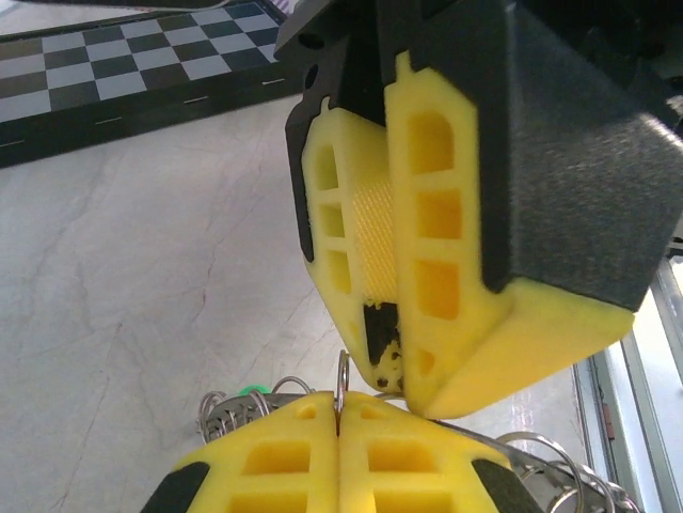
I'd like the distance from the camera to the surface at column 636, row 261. The depth is 65 mm.
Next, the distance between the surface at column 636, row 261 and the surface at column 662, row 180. The distance is about 14 mm.
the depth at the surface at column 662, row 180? 65 mm.
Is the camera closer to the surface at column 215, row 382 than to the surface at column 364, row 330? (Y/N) N
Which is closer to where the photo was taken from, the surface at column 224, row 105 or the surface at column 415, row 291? The nearer one is the surface at column 415, row 291.
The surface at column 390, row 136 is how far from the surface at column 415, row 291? Roughly 27 mm.
